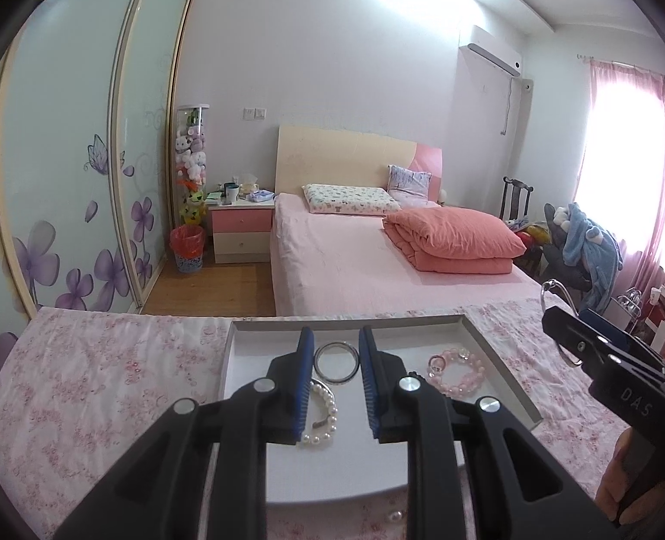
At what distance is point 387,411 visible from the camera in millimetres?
68

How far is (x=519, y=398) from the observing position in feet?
0.764

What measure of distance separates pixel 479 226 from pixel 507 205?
5.099ft

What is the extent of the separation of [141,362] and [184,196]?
1.894 meters

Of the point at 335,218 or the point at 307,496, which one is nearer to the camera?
the point at 307,496

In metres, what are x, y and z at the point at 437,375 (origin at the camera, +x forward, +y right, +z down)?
(0.291, 0.129, 0.130)

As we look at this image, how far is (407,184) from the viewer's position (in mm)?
2108

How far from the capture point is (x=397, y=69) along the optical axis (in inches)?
69.91

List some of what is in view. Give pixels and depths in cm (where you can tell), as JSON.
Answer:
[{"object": "loose pearl", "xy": [396, 516]}, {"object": "small silver ring-shaped bangle", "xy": [337, 363]}, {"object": "grey tray", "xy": [502, 369], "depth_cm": 27.3}, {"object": "white pearl bracelet", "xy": [323, 414]}, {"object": "pink floral cloth", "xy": [100, 369]}]

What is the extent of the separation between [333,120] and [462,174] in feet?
4.836

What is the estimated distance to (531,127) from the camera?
81.44 inches

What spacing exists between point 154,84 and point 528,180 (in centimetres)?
358.9

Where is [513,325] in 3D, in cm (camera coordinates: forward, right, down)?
(40.3, 33.5, 10.3)

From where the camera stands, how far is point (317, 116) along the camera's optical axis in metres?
1.870

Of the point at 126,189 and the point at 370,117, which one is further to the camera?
the point at 370,117

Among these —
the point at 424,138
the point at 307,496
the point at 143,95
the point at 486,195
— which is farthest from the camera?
the point at 486,195

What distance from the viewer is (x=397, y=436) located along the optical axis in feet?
0.209

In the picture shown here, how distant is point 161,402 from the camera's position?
0.697ft
